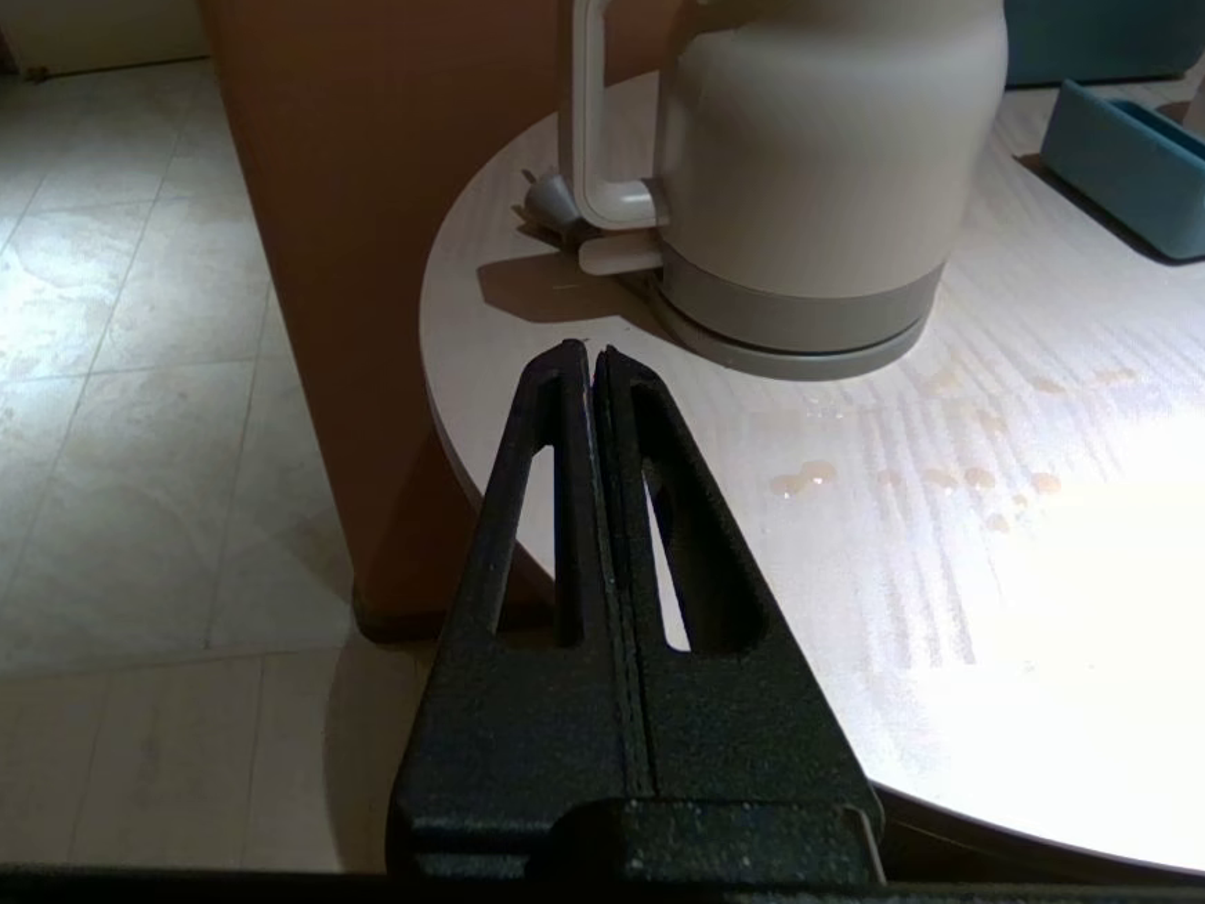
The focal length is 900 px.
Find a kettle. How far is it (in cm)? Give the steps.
Pixel: (814, 129)
Endpoints: (562, 78), (977, 158)
Size in pixels = sqrt((977 - 562)^2 + (158 - 78)^2) = 423 px
Real size ≈ 16.3 cm
Distance from the camera = focal length * real size / size in pixels = 900 * 16.3 / 423 = 34.7 cm
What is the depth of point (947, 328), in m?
0.42
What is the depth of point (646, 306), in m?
0.45
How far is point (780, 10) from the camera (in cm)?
31.0
